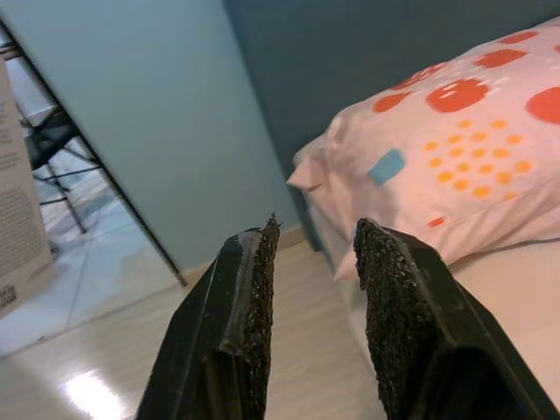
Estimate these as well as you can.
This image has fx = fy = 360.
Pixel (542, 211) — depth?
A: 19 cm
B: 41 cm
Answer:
B
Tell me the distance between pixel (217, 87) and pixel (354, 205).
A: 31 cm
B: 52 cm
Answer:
B
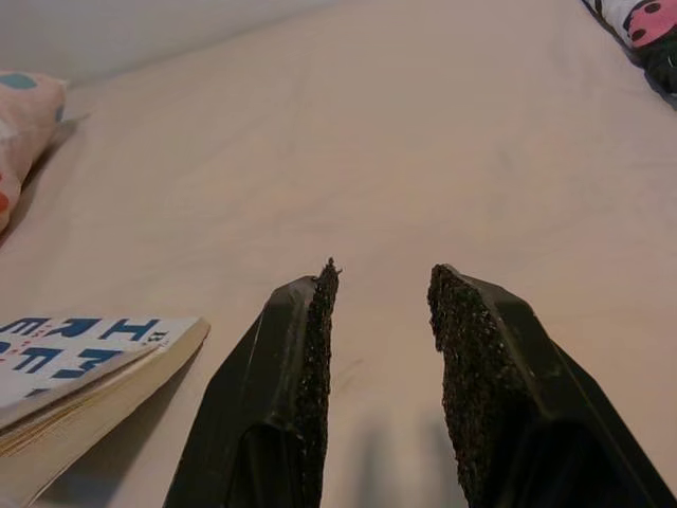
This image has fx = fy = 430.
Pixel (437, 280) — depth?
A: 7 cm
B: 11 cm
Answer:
B
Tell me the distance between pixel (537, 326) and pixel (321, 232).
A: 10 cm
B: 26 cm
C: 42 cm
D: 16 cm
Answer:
B
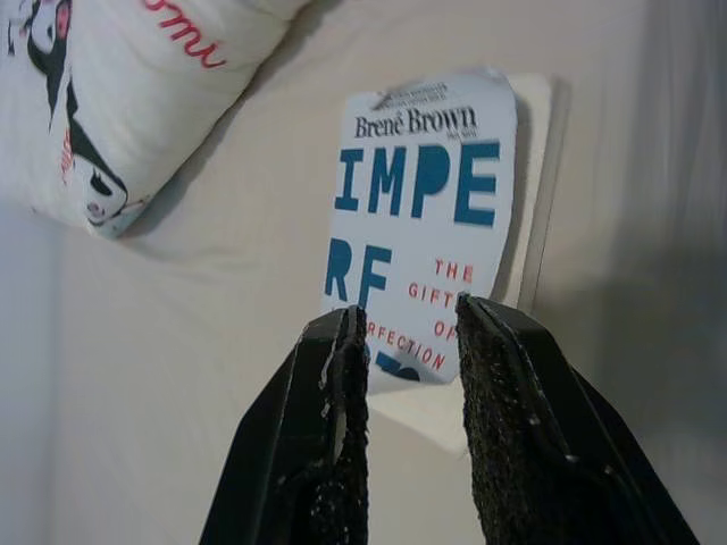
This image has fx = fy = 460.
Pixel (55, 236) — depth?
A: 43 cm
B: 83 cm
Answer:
B
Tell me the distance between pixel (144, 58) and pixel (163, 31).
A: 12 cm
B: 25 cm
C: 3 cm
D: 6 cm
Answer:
C
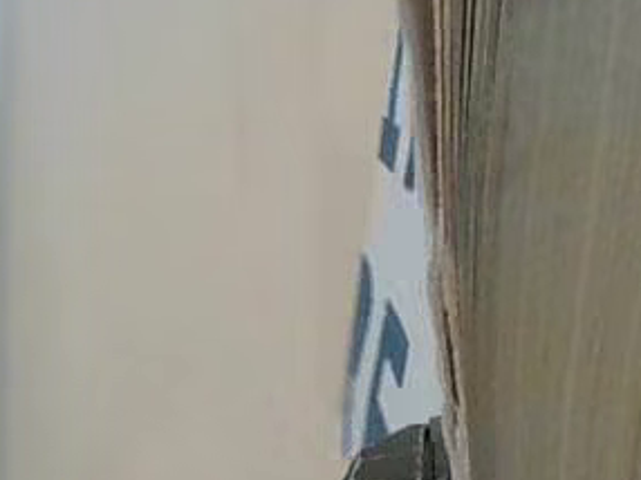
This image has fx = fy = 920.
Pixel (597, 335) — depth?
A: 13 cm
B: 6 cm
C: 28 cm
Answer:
B
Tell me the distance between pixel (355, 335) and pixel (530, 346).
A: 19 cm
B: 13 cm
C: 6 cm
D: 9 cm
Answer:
B
